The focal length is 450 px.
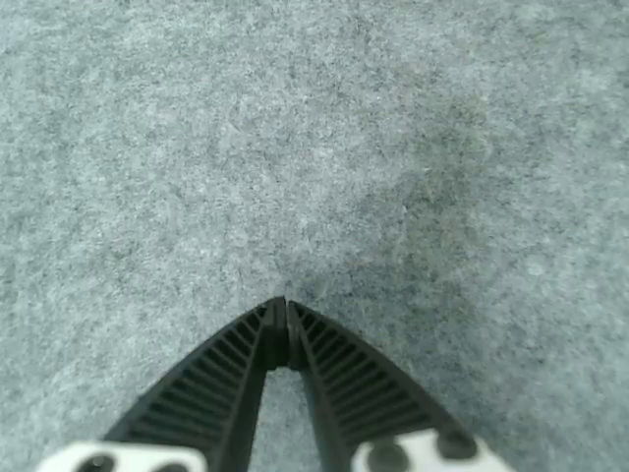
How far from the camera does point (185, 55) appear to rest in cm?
16.8

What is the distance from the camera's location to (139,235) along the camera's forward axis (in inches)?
5.98

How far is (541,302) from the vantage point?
136mm

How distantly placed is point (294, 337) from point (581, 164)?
106 millimetres

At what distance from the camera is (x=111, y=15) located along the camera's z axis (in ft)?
0.57

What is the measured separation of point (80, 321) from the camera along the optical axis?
0.479 feet

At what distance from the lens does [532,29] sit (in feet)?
0.52

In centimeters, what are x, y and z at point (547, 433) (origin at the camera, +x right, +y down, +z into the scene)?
(7.2, 6.0, 13.3)

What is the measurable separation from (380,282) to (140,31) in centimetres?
13.0

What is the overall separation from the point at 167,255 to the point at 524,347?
116mm

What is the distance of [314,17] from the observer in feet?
0.55

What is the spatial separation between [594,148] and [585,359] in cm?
6.6

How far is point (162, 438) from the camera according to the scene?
0.08 metres

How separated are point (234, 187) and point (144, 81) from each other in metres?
0.06

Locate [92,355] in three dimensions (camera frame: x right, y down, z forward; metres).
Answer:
(-0.068, 0.040, 0.143)

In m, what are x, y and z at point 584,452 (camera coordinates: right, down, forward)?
(0.083, 0.066, 0.132)

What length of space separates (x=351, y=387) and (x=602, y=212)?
10.5cm

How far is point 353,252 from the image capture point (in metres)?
0.15
